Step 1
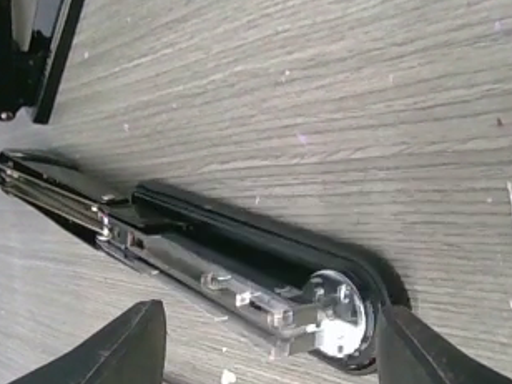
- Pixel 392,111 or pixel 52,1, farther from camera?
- pixel 52,1
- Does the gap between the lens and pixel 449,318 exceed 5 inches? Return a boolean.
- true
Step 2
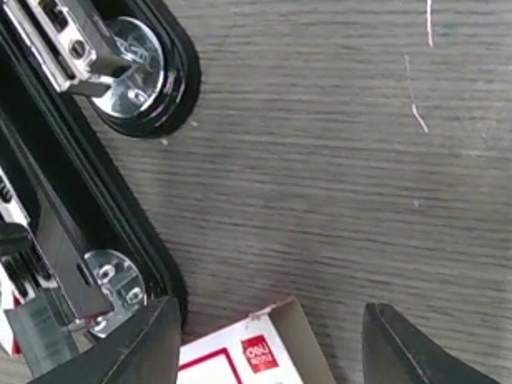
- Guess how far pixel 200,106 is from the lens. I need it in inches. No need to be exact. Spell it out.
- eight inches
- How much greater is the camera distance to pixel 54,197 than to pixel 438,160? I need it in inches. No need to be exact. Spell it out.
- one inch
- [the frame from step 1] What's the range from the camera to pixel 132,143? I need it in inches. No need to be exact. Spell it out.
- thirteen inches
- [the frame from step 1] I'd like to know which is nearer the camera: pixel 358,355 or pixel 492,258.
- pixel 492,258
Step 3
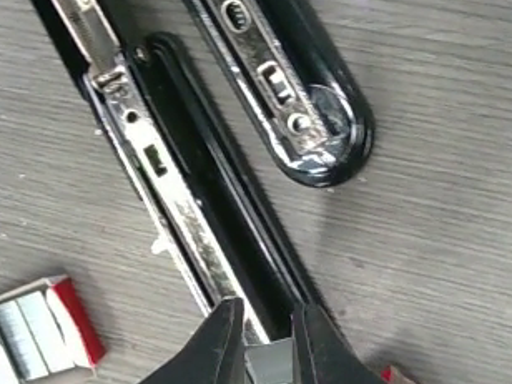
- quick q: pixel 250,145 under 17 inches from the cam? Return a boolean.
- true
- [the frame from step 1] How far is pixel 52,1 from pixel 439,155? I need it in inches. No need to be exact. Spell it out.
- ten inches
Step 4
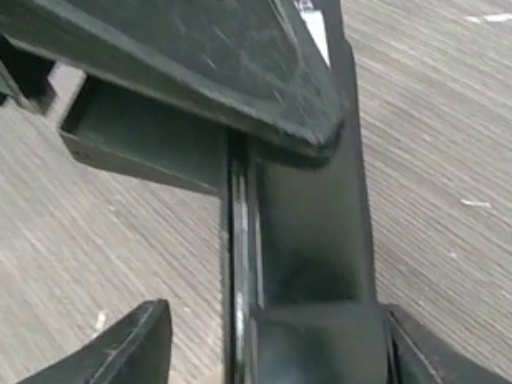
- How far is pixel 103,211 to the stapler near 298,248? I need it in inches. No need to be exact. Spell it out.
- nine inches
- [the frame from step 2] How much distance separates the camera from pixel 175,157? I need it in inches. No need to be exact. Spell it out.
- eight inches
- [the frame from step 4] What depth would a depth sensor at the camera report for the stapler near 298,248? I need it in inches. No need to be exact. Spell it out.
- five inches
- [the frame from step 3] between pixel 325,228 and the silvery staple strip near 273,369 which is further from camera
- pixel 325,228
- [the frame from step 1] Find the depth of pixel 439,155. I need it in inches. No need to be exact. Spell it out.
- seven inches
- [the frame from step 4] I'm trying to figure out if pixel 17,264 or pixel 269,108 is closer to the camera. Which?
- pixel 269,108
